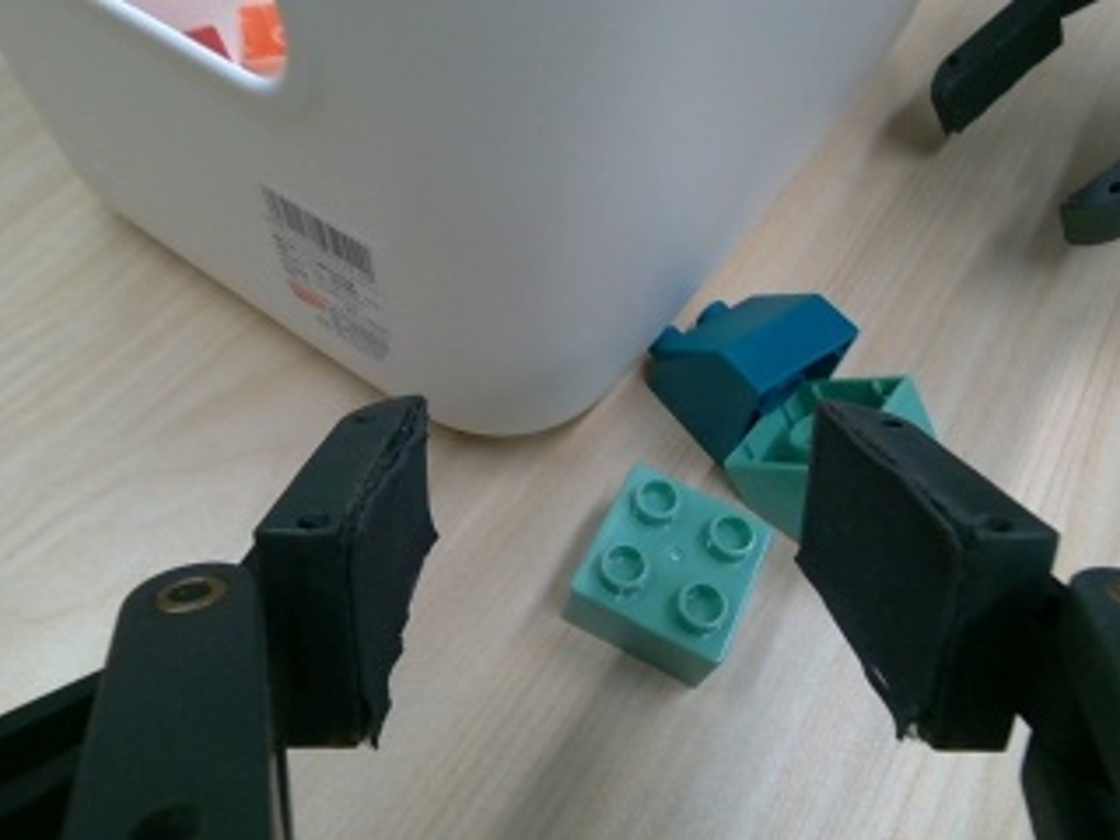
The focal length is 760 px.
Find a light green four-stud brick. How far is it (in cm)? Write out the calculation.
Pixel: (670, 572)
Opposite edges: (631, 652), (707, 498)
Span in the image = sqrt((707 - 631)^2 + (652 - 498)^2) = 172 px
True span: about 3.5 cm
Depth = focal length * true span / span in the image = 760 * 3.5 / 172 = 15.5 cm
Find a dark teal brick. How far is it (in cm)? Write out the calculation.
Pixel: (750, 362)
Opposite edges: (673, 411), (818, 295)
Span in the image = sqrt((818 - 673)^2 + (411 - 295)^2) = 186 px
True span: about 4.2 cm
Depth = focal length * true span / span in the image = 760 * 4.2 / 186 = 17.2 cm
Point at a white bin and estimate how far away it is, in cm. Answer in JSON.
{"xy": [551, 194], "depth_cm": 10.8}
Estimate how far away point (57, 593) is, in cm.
15.5
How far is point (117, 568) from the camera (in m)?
0.16
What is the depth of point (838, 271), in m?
0.22
